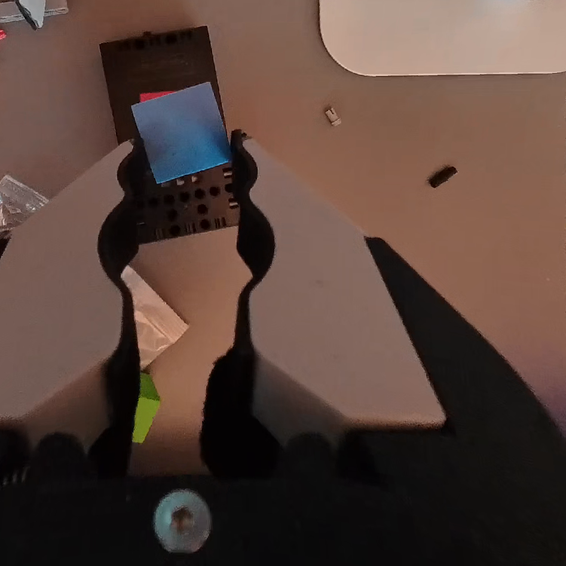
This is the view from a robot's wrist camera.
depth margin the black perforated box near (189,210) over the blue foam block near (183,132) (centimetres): 10.7
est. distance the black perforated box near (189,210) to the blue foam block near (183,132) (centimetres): 10.9
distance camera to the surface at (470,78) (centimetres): 29.2
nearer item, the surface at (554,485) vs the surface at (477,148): surface at (554,485)
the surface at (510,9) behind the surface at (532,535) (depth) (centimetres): 22.1
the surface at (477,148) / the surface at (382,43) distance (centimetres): 8.5
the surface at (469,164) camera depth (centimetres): 30.3
